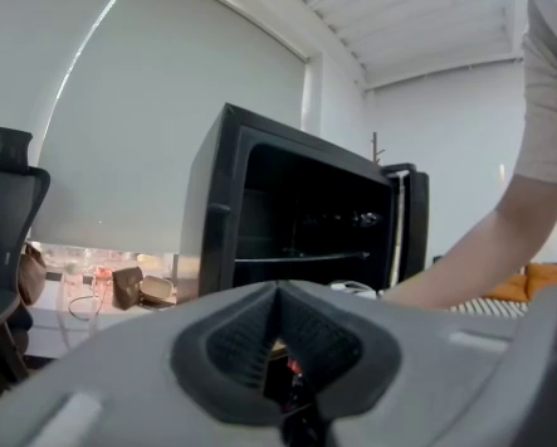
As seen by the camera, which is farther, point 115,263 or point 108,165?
point 115,263

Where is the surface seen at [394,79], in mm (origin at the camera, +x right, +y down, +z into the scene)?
(1498, -1723, 1760)

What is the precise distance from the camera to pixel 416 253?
0.342m

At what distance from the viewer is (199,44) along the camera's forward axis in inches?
34.48

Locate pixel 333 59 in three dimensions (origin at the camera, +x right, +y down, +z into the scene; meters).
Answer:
(0.656, -1.794, 1.606)

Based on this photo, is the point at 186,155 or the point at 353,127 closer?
the point at 186,155

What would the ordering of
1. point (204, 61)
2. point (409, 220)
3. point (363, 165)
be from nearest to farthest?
point (363, 165) → point (409, 220) → point (204, 61)

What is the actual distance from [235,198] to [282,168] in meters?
0.139

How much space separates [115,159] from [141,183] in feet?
0.625

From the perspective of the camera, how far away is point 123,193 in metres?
0.815

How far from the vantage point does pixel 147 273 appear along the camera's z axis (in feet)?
3.741

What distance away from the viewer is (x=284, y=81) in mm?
1436

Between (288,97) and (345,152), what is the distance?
63.03 inches

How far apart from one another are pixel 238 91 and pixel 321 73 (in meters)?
0.955

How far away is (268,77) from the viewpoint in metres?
1.308

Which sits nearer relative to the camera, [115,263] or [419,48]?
[115,263]

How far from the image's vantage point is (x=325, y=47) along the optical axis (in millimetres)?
1461

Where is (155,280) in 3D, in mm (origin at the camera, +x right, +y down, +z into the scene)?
(-700, 350, 978)

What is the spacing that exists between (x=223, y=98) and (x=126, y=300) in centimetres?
134.1

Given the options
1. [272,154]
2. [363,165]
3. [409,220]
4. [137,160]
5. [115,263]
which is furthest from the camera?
[115,263]

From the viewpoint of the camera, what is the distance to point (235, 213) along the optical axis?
0.188 meters

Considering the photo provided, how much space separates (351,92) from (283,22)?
1172mm

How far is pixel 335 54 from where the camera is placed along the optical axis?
5.156ft
